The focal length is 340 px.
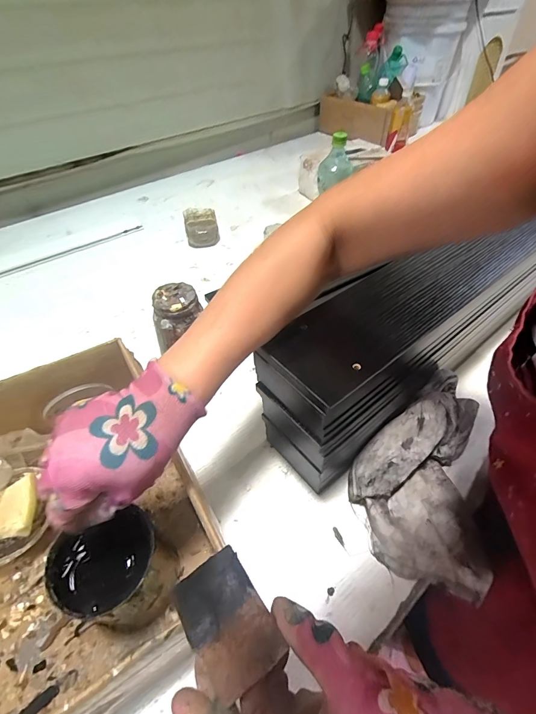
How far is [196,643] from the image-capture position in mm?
202

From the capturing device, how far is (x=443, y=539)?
360 millimetres

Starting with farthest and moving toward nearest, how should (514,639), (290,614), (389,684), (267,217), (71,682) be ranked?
(267,217) > (514,639) > (71,682) > (290,614) > (389,684)

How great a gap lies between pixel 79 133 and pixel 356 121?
0.941 metres

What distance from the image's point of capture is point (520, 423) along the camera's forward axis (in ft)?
0.806

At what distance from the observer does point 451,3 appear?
3.859ft

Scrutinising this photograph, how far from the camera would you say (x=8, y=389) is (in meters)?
0.394

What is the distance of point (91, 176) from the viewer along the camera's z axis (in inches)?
42.33

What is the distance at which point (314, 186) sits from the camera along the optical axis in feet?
3.161

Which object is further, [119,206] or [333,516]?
[119,206]

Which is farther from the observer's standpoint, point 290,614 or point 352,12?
point 352,12

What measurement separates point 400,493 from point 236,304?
297 millimetres

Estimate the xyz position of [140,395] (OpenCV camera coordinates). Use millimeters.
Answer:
(-93, 28, 251)

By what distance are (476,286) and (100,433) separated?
428 millimetres

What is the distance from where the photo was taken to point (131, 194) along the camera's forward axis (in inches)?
42.35

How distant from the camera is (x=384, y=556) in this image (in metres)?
0.362

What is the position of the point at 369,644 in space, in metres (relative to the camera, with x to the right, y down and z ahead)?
(0.095, 0.270, 0.324)

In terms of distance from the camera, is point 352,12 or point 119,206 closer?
point 119,206

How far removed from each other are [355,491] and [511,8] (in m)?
1.919

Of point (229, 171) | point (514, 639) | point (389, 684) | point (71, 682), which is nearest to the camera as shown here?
point (389, 684)

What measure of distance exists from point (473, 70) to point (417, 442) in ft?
5.748

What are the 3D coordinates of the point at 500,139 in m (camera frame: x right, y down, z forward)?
(0.138, -0.128, 0.204)

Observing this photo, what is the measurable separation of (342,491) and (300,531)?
6.9 cm
